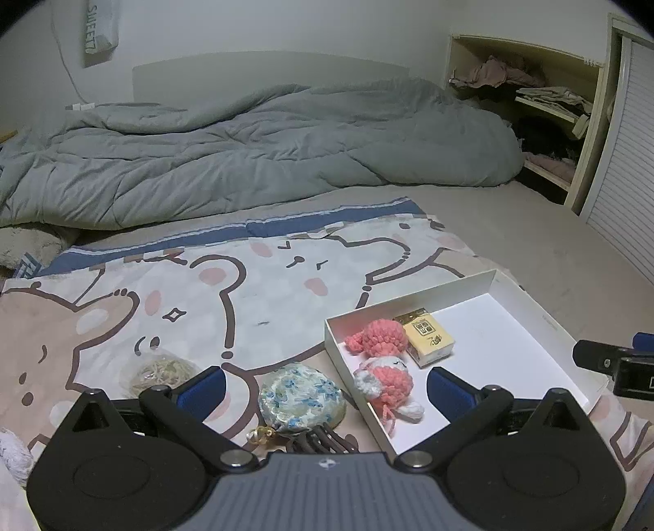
Query: is the point at (470, 201) nearer to camera compared to the yellow box located at (429, 337)
Result: No.
Query: How far away from the viewer does the white tray located at (552, 323) sit? I need it in millimetres. Answer in a sentence.
Result: The depth at the white tray located at (552, 323) is 364 millimeters.
Query: For the point at (372, 284) and the crocheted doll located at (382, 370), which is farther from the camera? Answer in a sentence.
Result: From the camera's viewpoint, the farther of the point at (372, 284) and the crocheted doll located at (382, 370) is the point at (372, 284).
